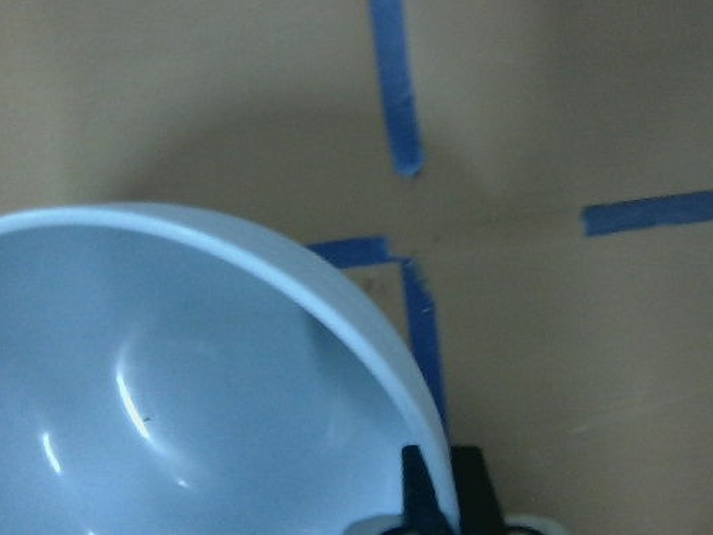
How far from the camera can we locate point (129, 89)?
0.21 m

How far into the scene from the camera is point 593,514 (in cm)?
24.0

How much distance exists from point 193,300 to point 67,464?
5.5 cm

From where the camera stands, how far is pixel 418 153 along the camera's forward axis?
0.21m

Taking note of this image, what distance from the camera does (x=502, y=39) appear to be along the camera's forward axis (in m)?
0.20

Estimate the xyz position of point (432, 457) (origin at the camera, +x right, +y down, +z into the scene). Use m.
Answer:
(0.016, 0.040, 0.142)

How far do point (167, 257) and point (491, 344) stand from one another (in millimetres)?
111

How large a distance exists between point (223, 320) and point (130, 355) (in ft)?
0.09

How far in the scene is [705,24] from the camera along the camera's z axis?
0.623ft

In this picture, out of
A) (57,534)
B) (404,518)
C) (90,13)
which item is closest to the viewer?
(404,518)

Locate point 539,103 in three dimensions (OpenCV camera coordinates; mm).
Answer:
(57, -51, 200)

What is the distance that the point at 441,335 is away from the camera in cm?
22.4

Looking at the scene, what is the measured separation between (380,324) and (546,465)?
0.11 meters

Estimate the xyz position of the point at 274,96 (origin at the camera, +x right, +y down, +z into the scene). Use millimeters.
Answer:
(-25, -53, 205)

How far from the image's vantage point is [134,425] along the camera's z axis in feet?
0.65

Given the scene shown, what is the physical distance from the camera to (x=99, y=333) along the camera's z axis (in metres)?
0.18

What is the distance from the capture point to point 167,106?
20.9 centimetres

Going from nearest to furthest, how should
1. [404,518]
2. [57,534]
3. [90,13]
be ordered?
[404,518], [57,534], [90,13]

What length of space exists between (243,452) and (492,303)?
3.63 inches

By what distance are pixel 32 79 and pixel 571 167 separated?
171 mm

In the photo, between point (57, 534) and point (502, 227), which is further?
point (502, 227)

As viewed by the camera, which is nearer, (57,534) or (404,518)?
(404,518)

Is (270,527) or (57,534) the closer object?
(57,534)
